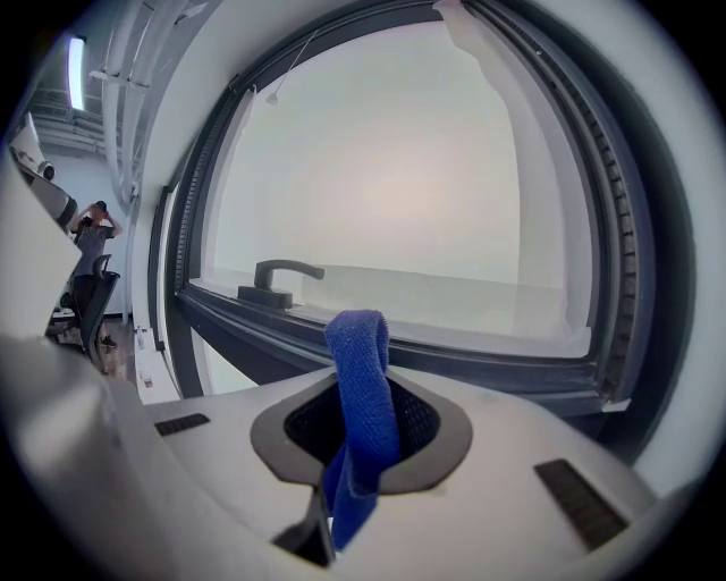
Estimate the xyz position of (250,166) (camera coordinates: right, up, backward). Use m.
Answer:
(-0.277, 0.286, -0.311)

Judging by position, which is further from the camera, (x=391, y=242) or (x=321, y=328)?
(x=391, y=242)

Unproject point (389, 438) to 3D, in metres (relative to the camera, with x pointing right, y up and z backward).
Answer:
(0.012, -0.076, -0.067)

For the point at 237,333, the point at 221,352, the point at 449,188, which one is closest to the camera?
the point at 449,188

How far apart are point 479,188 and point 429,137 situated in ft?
0.29

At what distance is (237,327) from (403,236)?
8.70 inches

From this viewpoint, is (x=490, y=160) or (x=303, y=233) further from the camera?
(x=303, y=233)

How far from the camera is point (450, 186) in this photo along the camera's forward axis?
153mm

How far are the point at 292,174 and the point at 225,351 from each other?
1.029ft

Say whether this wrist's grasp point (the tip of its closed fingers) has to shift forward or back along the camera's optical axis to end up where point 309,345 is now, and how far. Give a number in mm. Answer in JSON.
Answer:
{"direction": "forward", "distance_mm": 41}

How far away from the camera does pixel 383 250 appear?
0.607 ft

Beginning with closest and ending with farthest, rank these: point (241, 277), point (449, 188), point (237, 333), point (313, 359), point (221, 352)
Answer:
point (313, 359), point (449, 188), point (237, 333), point (221, 352), point (241, 277)

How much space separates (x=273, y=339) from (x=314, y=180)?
0.729 feet

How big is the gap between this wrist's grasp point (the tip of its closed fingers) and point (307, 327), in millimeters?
74

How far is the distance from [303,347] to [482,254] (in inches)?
7.49

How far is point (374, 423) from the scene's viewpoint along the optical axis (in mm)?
69

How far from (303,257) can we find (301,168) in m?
0.15

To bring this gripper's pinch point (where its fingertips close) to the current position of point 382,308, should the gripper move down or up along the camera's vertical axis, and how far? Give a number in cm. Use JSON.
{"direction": "up", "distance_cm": 2.8}

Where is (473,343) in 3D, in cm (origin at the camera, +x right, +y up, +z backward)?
(8.8, -4.7, -12.3)

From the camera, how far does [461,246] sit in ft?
0.50

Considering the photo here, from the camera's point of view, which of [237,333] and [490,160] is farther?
[237,333]

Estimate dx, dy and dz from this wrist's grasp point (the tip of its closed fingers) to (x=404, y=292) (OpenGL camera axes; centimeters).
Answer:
(4.7, 4.6, -7.0)

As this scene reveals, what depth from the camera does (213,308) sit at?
9.23 inches

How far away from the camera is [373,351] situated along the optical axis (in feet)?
0.27

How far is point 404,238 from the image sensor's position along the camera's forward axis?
17.6cm

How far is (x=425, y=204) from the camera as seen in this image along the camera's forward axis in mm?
165

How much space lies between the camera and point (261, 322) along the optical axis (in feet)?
0.61
